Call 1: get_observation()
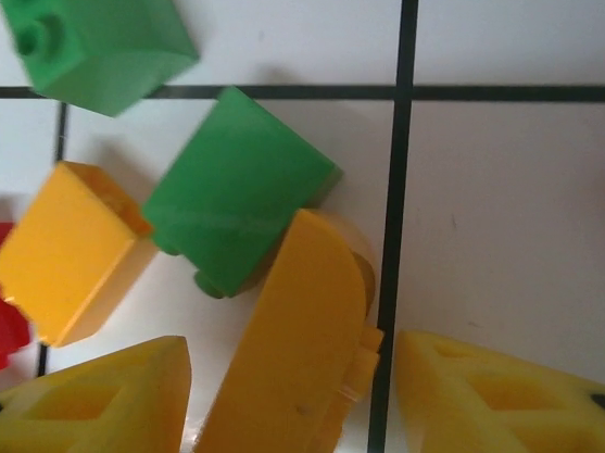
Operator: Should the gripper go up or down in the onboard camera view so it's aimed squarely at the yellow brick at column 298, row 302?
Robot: up
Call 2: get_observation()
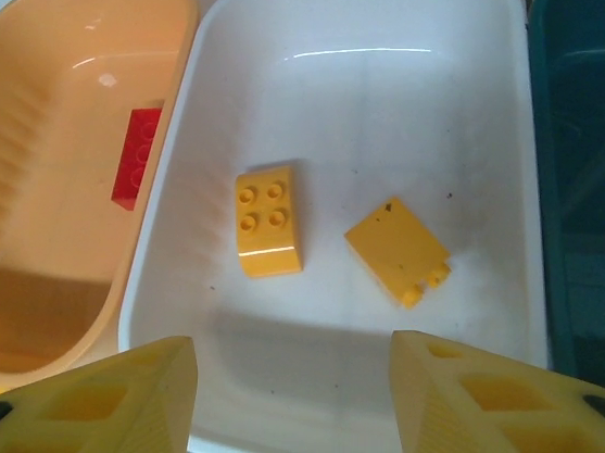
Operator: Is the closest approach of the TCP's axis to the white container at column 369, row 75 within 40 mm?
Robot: no
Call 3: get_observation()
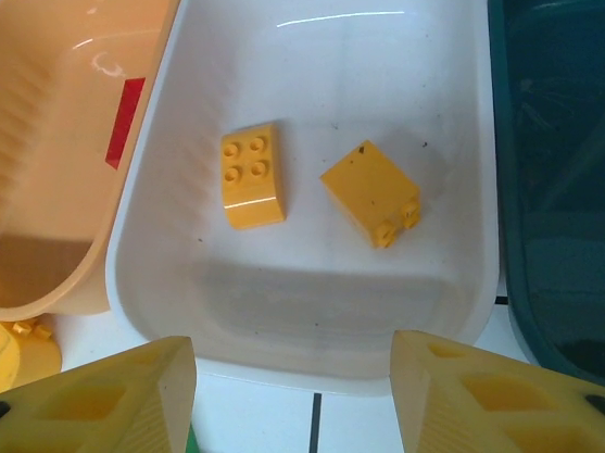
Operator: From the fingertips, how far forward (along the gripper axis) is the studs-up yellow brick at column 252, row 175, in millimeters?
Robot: 151
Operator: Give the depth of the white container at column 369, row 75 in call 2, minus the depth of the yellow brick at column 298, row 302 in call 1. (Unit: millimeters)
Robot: 192
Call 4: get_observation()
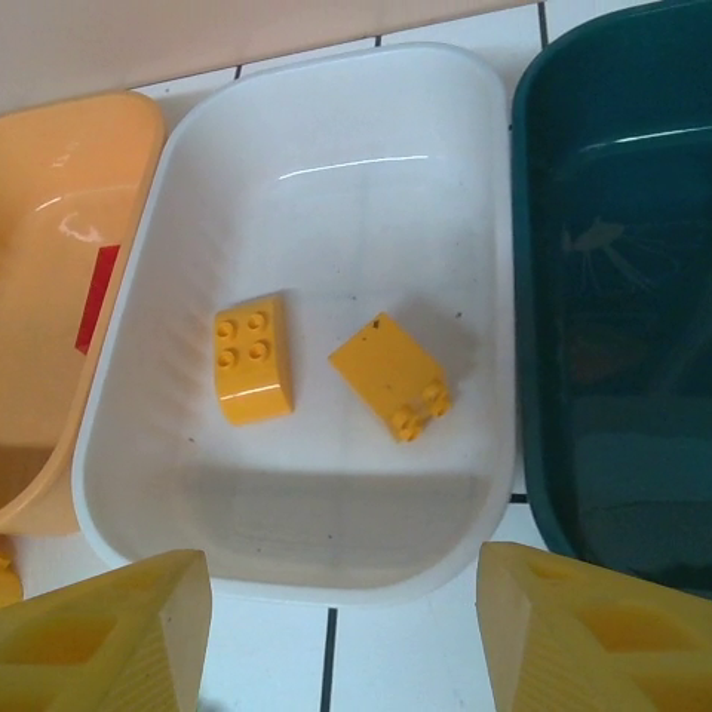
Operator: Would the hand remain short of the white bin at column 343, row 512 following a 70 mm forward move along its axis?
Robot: yes
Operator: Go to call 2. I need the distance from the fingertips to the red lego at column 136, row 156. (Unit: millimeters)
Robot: 198
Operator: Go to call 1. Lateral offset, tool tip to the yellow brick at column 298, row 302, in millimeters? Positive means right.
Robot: 1
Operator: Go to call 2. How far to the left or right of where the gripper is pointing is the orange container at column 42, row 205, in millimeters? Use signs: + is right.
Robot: -169
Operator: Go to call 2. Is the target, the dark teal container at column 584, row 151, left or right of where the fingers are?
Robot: right
